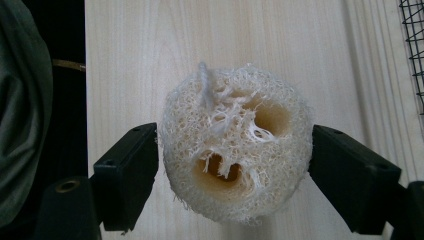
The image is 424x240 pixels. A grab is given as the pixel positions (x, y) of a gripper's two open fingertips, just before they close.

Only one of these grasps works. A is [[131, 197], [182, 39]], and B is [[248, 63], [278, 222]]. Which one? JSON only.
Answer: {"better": "B", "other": "slips"}

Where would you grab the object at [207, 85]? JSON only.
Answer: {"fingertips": [[208, 230], [267, 65]]}

